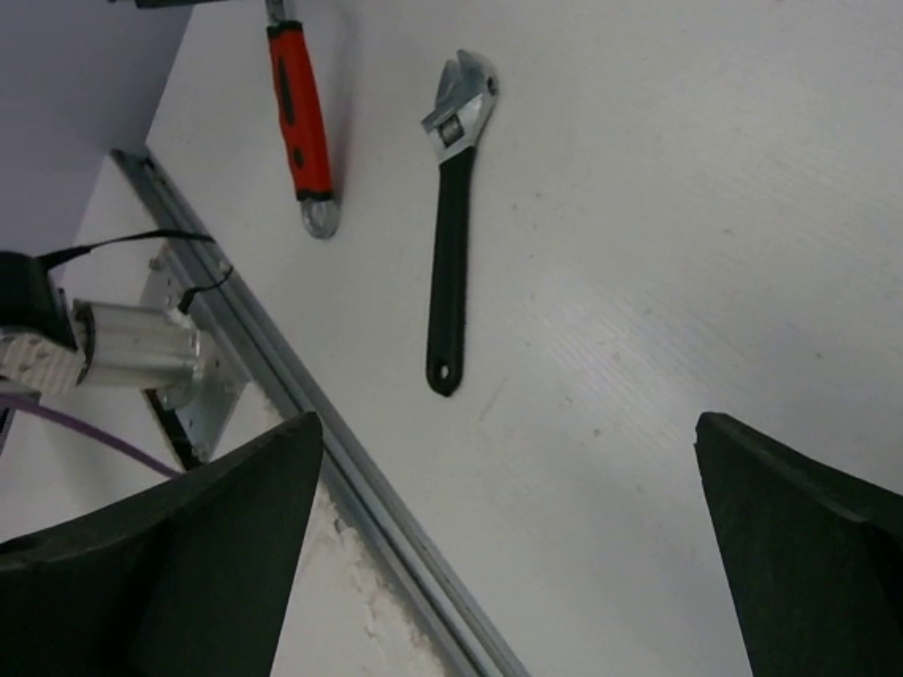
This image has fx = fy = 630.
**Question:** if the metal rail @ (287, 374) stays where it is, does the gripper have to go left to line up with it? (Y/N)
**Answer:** Y

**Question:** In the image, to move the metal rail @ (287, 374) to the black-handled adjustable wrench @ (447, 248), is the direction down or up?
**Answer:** Up

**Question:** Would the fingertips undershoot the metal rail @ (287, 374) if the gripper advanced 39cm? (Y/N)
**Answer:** N

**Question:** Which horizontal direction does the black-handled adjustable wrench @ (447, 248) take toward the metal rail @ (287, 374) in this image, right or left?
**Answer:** Left

